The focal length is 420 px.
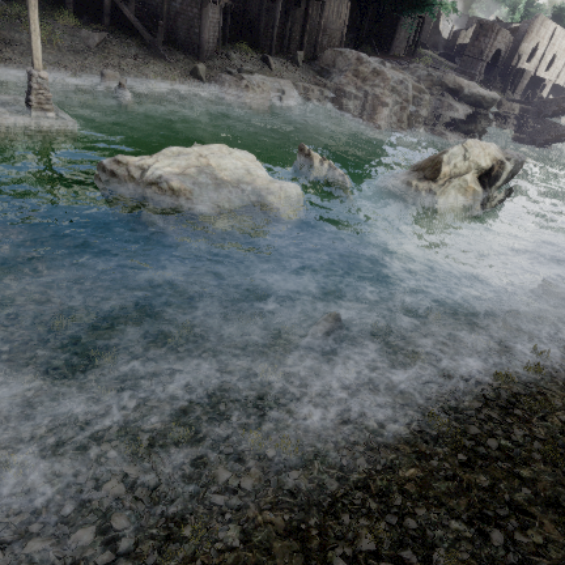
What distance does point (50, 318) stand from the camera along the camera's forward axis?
8816 millimetres

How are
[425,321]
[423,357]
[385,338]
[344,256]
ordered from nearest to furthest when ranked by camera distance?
1. [423,357]
2. [385,338]
3. [425,321]
4. [344,256]

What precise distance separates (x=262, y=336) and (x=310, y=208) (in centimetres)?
929

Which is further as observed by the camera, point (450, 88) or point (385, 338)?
point (450, 88)

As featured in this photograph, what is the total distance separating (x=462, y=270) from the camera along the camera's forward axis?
14.7 metres

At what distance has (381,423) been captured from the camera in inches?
270

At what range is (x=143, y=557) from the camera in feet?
15.2

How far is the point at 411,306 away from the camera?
11263 mm

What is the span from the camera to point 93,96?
2156 centimetres

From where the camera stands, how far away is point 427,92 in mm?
39325

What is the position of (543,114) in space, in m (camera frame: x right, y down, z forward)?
(32.15, -20.52, 51.02)

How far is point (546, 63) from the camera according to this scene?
67.1m

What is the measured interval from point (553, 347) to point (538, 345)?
0.39 metres

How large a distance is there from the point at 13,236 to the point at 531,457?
12.7 meters

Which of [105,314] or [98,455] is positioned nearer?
[98,455]

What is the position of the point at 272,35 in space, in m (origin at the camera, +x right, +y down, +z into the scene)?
(-0.66, -19.16, 33.92)

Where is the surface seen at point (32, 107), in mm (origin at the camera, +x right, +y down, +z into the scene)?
(-9312, -6466, 16549)

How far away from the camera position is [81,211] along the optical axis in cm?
1326

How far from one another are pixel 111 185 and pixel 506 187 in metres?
20.7

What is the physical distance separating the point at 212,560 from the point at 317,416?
2.83 m

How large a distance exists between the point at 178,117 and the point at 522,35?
58.5 metres

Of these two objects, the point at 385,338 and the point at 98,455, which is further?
the point at 385,338

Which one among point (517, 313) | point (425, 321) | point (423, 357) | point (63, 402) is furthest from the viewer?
point (517, 313)
